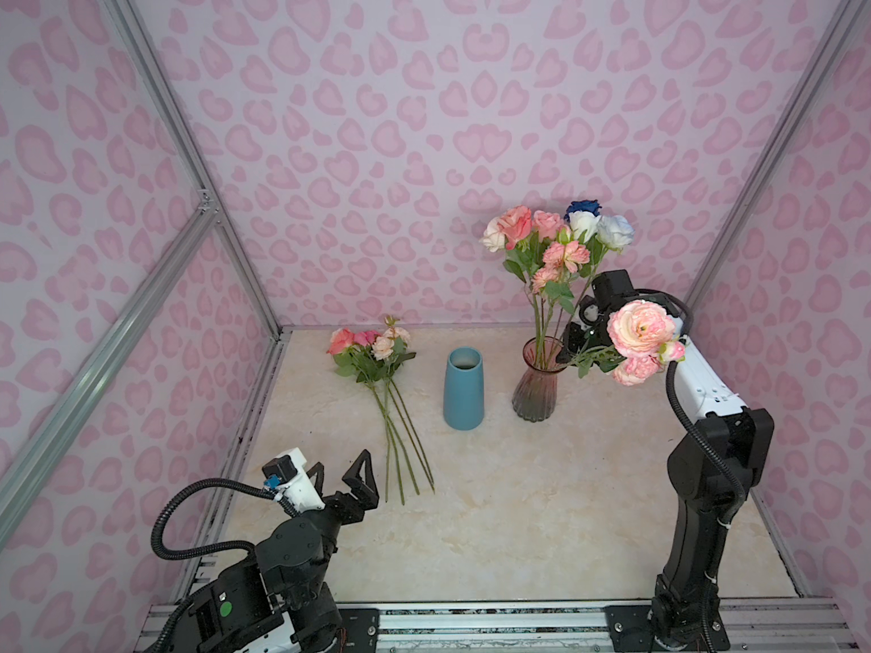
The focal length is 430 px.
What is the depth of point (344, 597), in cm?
79.4
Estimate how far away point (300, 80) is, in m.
0.800
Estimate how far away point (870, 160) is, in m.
0.705
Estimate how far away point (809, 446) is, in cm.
83.2
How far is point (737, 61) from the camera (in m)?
0.779
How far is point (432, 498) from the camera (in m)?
0.908
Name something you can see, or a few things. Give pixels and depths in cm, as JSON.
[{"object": "diagonal aluminium frame bar", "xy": [28, 469], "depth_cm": 52.7}, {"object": "aluminium base rail", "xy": [367, 641], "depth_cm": 73.7}, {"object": "teal ceramic vase", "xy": [463, 393], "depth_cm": 93.3}]
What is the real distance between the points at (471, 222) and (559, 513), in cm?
68.9
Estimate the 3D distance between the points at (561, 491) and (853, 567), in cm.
50.6
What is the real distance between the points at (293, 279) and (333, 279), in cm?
10.7
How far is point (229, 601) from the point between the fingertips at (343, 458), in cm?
24.2
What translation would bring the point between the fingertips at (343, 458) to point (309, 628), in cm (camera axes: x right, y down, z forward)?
-3.7, 24.2, -5.2
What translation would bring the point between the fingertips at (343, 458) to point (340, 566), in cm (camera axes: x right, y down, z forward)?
-4.4, 24.2, 14.1
